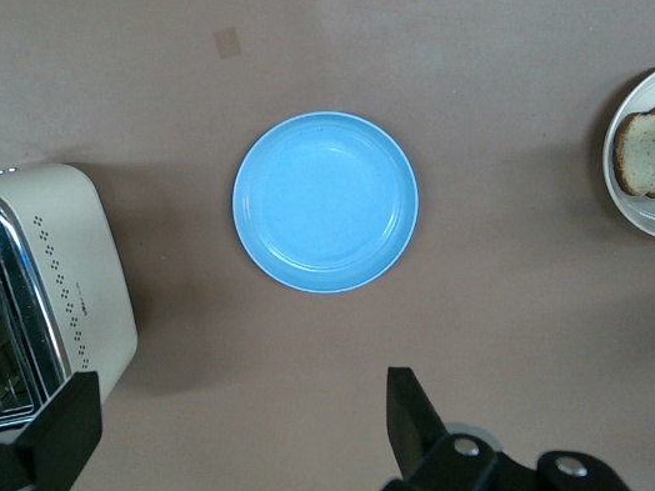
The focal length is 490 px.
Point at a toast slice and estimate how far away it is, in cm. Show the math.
Position in the image: (644, 135)
Edges: (643, 113), (643, 195)
Span in the image = 195 − 113 = 82 px
Physical span ≈ 8.9 cm
Distance from the camera = focal length × physical span ÷ span in the image = 490 × 8.9 ÷ 82 = 53.2 cm
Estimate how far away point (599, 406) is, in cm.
58.2
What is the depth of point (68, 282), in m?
0.421
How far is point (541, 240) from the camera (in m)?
0.549
